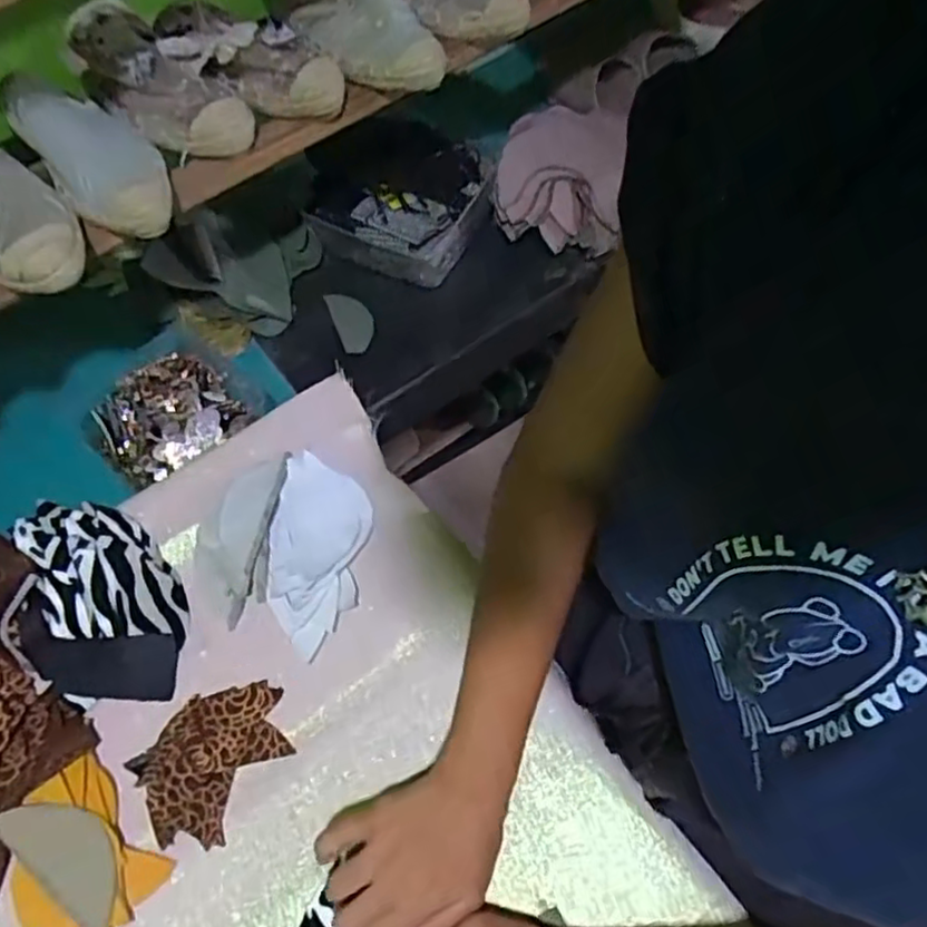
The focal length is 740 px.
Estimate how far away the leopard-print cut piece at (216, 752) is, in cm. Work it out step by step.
Opposite edges: (283, 693), (152, 826)
Physical size ≈ 12.9 cm
Size in pixels = √((283 - 152)² + (826 - 693)²) = 187 px
Distance = focal length · physical size / size in pixels = 740 · 12.9 / 187 = 51.0 cm
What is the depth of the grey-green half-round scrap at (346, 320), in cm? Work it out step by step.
Opposite edges: (334, 294), (360, 354)
Physical size ≈ 7.5 cm
Size in pixels = √((360 - 334)² + (354 - 294)²) = 65 px
Distance = focal length · physical size / size in pixels = 740 · 7.5 / 65 = 85.4 cm
